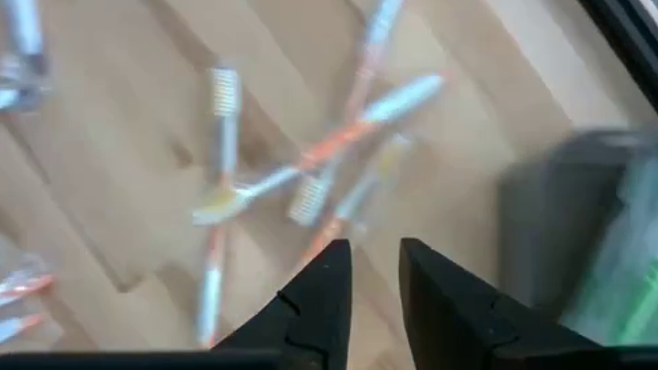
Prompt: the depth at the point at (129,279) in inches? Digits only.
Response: 11.3

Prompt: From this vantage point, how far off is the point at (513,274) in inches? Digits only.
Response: 11.2

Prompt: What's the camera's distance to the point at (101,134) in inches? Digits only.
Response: 11.4

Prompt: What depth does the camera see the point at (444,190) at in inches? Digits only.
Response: 11.3

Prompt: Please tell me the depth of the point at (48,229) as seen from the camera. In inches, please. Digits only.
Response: 11.4

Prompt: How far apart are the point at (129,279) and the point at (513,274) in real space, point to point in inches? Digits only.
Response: 9.8

